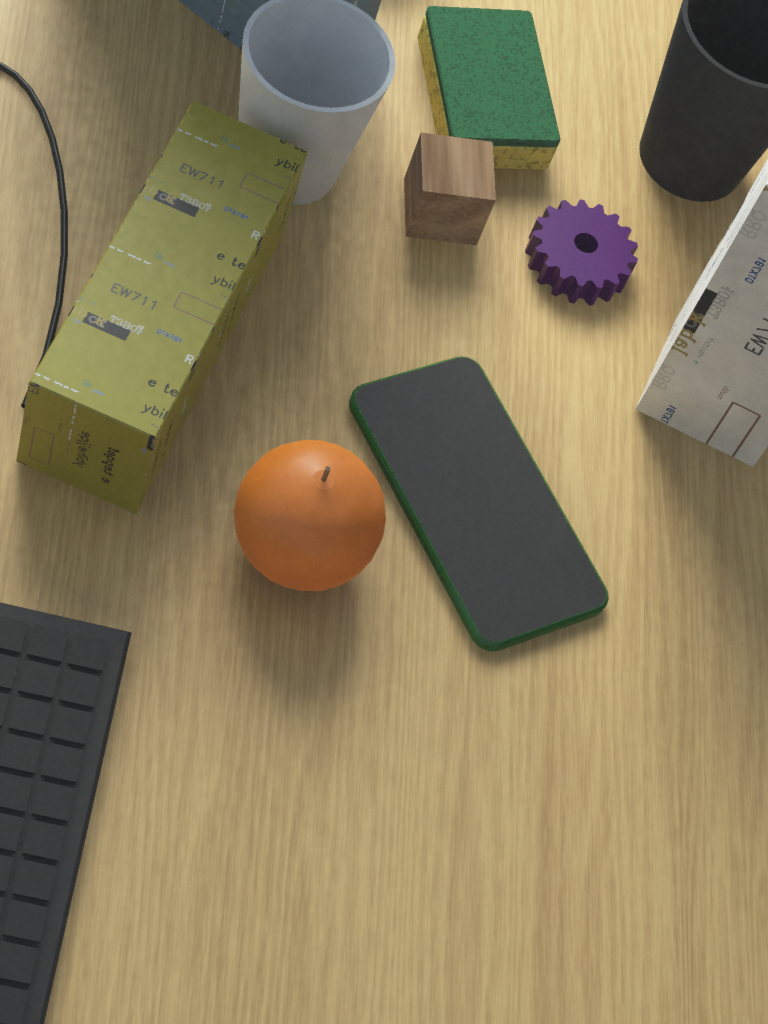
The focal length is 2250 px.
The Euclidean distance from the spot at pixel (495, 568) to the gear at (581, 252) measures 20.6 cm.
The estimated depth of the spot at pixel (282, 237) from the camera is 120.5 cm.
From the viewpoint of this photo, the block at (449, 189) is 119.5 cm away.
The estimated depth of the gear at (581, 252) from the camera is 122.4 cm.
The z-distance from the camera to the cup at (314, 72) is 121.2 cm.
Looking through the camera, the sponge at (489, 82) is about 125.9 cm away.
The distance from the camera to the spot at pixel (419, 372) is 117.0 cm.
